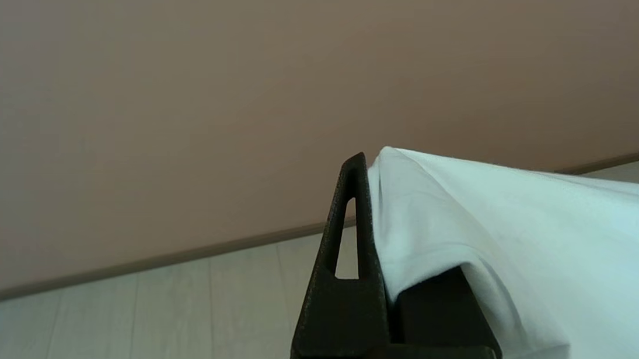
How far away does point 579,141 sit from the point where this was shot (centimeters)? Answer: 104 centimeters or so.
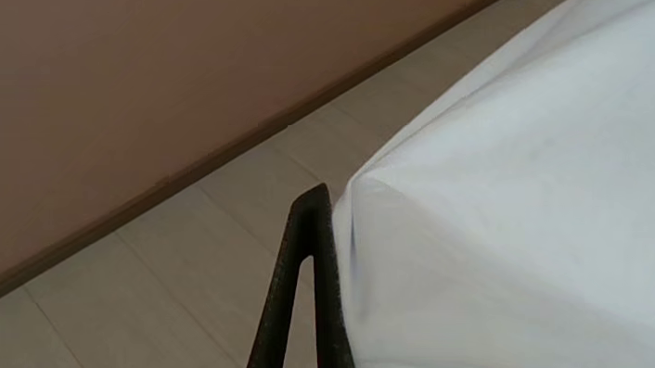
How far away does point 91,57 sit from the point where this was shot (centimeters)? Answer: 94 centimeters or so.
